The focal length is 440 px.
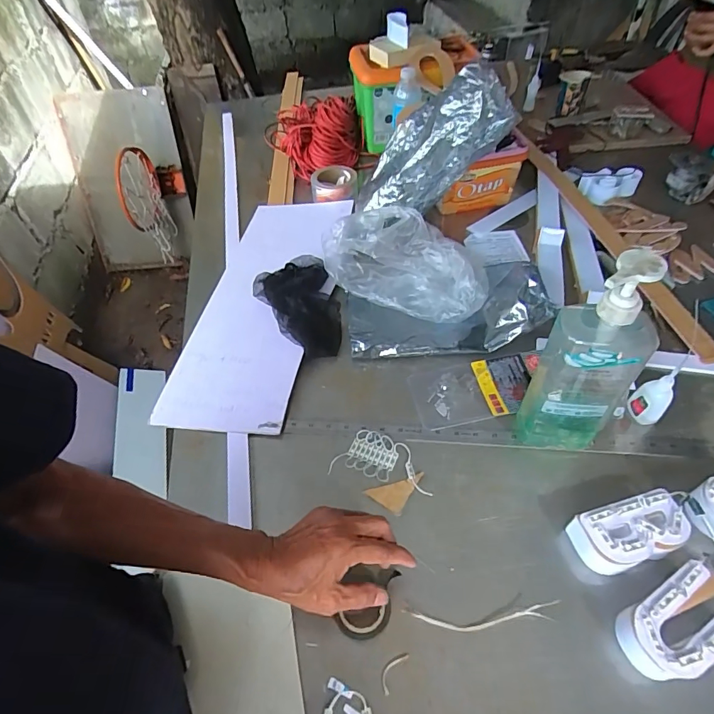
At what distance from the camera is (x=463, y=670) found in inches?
17.42

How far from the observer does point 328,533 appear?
41.9 cm

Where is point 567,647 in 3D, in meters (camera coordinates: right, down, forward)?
(0.213, 0.294, 0.448)

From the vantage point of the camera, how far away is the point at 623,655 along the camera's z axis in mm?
443

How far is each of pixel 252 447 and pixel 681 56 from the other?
5.335 ft

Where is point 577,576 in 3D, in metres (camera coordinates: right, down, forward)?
(0.247, 0.246, 0.495)

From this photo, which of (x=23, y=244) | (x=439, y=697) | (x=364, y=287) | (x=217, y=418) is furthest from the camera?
(x=23, y=244)

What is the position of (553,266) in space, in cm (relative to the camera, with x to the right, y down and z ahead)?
(36.0, -16.5, 81.0)

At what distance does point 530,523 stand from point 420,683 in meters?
0.213

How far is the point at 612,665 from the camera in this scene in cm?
43.9

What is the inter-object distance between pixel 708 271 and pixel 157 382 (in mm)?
1584

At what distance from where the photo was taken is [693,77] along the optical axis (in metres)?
1.239

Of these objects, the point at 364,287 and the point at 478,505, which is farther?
the point at 364,287

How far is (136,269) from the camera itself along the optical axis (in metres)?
2.011

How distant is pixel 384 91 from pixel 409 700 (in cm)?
105.3

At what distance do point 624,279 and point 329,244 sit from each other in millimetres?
468

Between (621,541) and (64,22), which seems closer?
(621,541)

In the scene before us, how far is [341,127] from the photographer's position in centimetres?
106.9

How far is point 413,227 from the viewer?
76.4 centimetres

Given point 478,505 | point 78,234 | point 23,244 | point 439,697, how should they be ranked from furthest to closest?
1. point 78,234
2. point 23,244
3. point 478,505
4. point 439,697

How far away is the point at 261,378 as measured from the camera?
2.210 feet

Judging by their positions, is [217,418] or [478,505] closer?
[478,505]

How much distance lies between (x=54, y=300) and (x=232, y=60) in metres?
1.144
